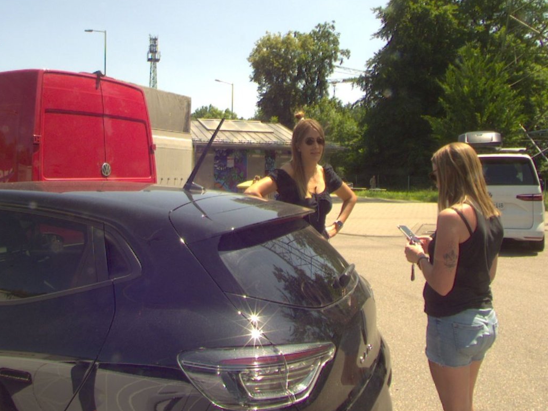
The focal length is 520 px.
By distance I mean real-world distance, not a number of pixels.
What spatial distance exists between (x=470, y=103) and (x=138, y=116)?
101 feet

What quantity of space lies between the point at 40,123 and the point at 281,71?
58946 millimetres

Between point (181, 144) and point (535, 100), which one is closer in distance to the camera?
point (181, 144)

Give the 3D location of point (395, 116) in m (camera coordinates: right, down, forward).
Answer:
(12.15, -8.83, 55.28)

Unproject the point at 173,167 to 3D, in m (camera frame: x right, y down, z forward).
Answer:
(-1.75, -0.64, 8.91)

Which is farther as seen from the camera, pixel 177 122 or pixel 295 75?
pixel 295 75

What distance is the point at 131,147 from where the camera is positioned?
18.6ft

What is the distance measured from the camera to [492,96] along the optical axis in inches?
1300

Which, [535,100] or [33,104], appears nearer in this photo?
[33,104]

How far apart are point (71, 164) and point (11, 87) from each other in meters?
0.95

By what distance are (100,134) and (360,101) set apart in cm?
5386

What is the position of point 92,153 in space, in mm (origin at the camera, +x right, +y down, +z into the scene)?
(-1867, -508, 5138)

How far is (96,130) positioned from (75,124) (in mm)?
275

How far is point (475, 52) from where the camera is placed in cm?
3460

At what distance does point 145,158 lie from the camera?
5.91 meters

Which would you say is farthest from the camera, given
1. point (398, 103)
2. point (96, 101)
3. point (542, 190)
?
point (398, 103)

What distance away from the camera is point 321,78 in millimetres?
64793

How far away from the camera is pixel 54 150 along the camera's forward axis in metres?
4.74

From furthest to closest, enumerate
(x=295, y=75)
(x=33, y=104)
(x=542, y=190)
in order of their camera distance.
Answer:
(x=295, y=75) → (x=542, y=190) → (x=33, y=104)

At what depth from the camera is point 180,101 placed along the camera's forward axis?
9137 mm

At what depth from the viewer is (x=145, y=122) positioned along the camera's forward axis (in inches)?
235

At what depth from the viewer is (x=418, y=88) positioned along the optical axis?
52982mm

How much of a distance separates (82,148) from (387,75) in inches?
1917
